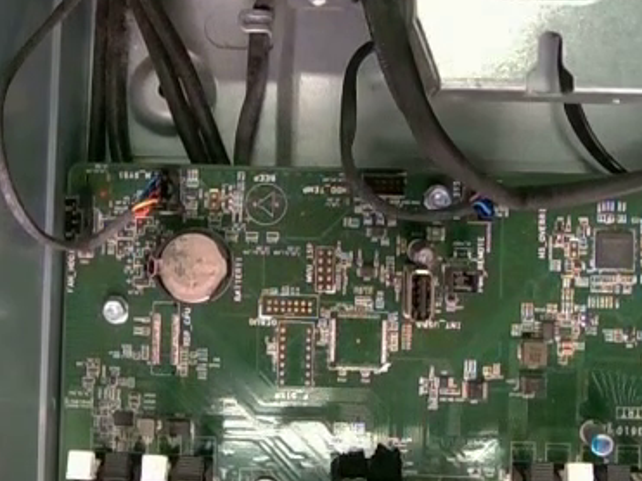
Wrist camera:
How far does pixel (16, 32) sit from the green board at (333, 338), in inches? roughly 4.7 inches
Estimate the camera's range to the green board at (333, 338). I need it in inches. roughly 8.0 inches
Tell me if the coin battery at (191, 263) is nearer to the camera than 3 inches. no
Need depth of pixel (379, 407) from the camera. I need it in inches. roughly 8.1 inches
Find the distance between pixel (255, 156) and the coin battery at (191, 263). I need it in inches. roughly 1.7 inches
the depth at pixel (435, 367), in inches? roughly 8.0 inches
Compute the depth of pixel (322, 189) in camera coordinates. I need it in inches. roughly 8.0 inches
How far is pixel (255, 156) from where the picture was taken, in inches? roughly 8.6 inches
